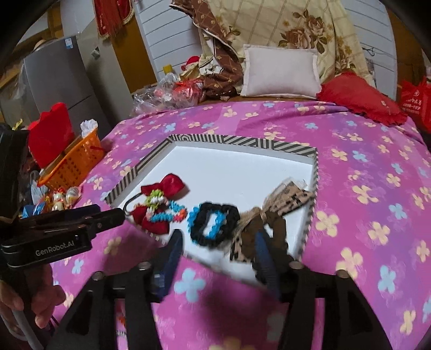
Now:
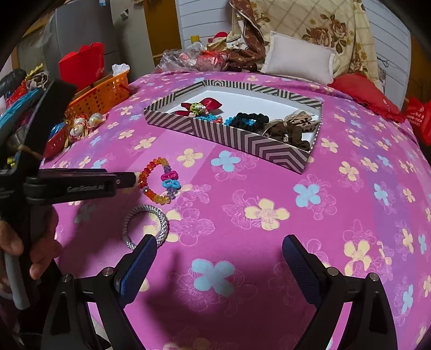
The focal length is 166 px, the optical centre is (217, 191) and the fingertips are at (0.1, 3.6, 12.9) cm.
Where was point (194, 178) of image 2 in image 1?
[159, 309]
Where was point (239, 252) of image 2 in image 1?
out of view
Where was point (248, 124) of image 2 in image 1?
[209, 238]
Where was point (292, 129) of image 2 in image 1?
[272, 225]
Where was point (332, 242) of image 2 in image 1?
out of view
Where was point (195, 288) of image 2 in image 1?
out of view
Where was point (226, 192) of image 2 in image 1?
[190, 330]
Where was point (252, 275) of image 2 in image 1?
out of view
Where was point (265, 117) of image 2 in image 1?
[234, 209]
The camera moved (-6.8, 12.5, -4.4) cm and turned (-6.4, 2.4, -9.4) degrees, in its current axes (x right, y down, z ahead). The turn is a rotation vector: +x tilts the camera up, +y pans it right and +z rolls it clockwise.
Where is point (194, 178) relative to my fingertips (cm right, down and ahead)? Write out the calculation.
In image 1: (159, 309)
Lens distortion: too large to triangulate
Depth ≈ 20.7 cm
Right of the camera = (x - centre x) · depth / focal length = (194 - 217) · 20.7 / 166 = -2.9 cm
Down from the camera = (y - centre y) · depth / focal length = (178 - 191) · 20.7 / 166 = -1.6 cm
From the fingertips = (right, down, depth) - fingertips = (-2.9, -1.6, 20.7) - (0.1, 3.6, 12.9) = (-3.0, -5.2, 7.8) cm
Would the fingertips close on that exact spot? no
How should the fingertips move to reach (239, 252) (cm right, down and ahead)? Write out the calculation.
In image 1: out of view, so can't triangulate
Depth ≈ 14.4 cm
Right of the camera ≈ 2.1 cm
Down from the camera ≈ 5.6 cm
From the fingertips = (right, down, depth) - fingertips = (2.1, 5.6, 14.4) - (0.1, 3.6, 12.9) = (2.0, 2.0, 1.5) cm
Would the fingertips close on that exact spot? no
